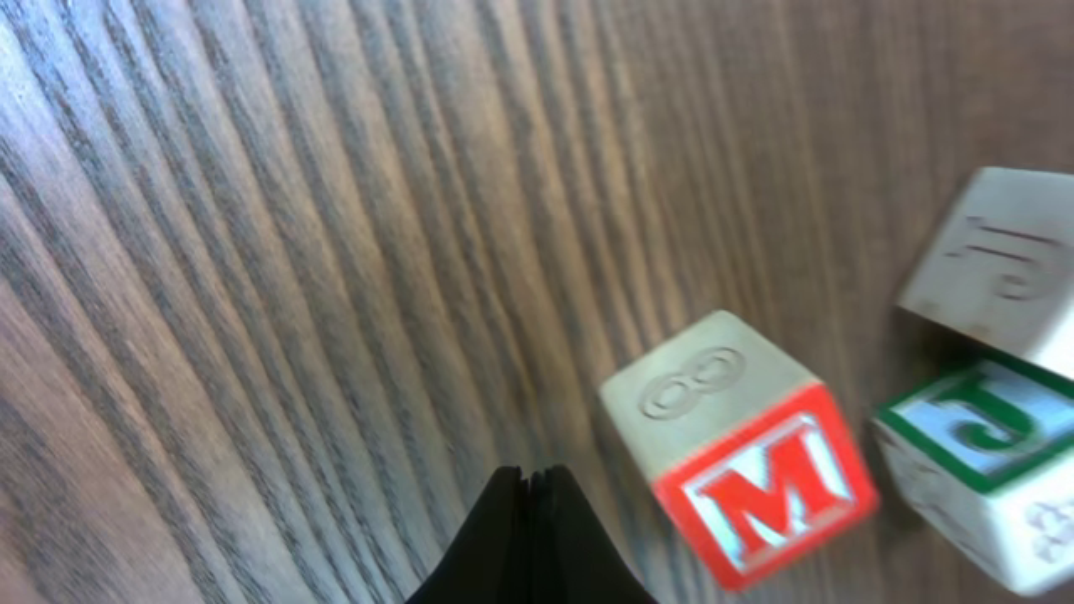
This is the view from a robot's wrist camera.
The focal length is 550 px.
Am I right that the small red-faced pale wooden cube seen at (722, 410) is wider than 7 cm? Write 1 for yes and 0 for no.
0
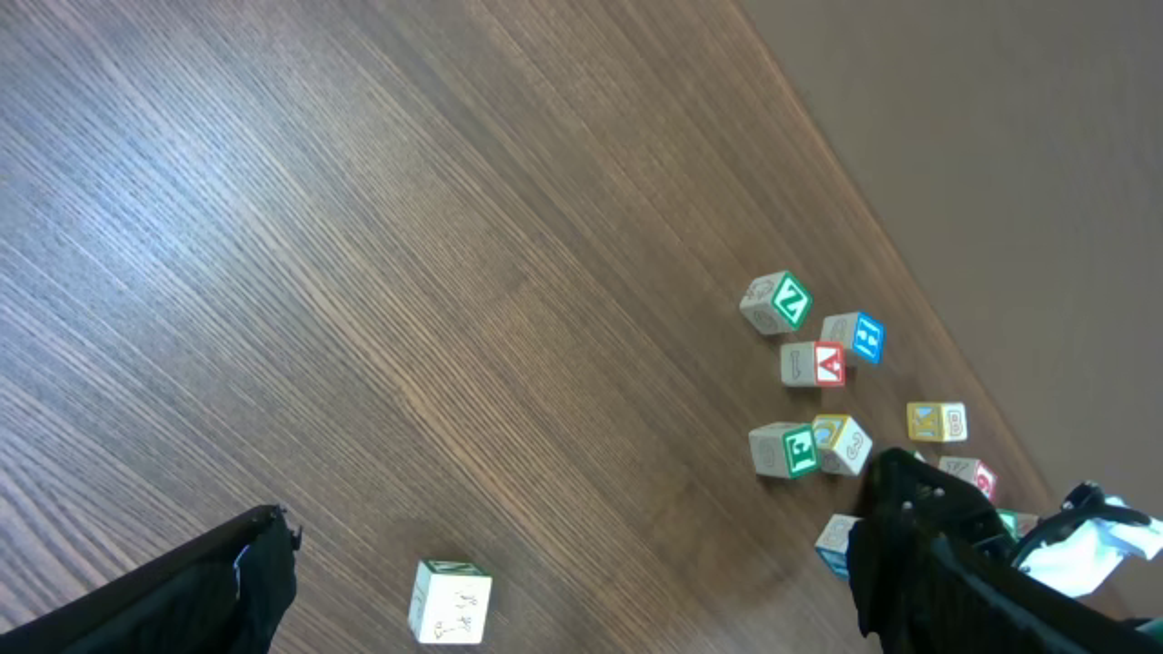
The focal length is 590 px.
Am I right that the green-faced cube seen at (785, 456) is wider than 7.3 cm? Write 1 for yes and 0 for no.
0
